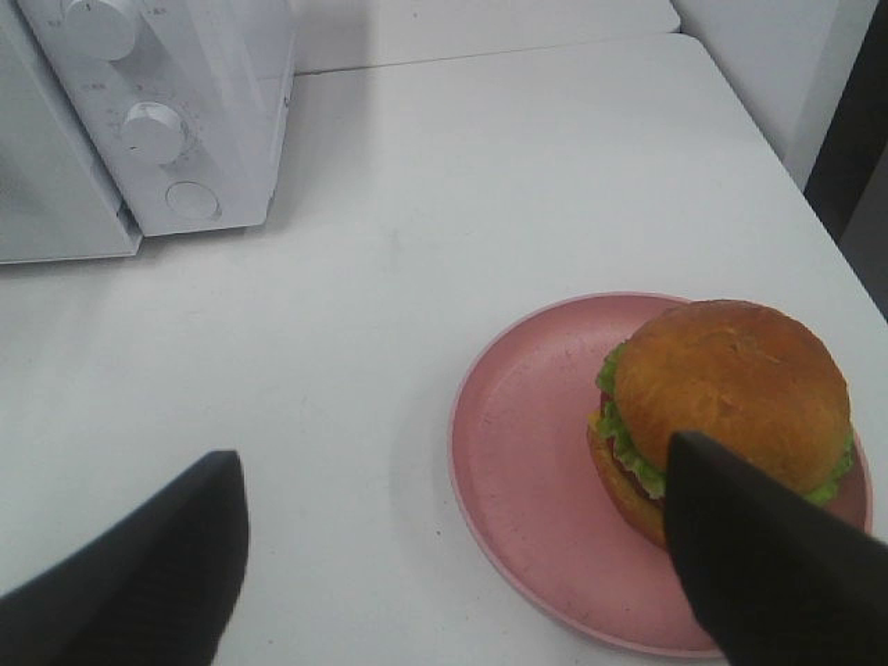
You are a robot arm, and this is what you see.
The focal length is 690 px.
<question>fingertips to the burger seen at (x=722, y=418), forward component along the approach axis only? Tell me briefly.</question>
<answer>13.3 centimeters along the approach axis.</answer>
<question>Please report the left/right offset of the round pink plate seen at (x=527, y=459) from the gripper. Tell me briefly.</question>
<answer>4.7 centimeters right or so.</answer>
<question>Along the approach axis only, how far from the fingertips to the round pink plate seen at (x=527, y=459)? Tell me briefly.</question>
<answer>About 23.2 centimeters.</answer>
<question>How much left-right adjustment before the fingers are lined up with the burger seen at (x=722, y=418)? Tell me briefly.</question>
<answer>It's 10.2 centimeters right.</answer>
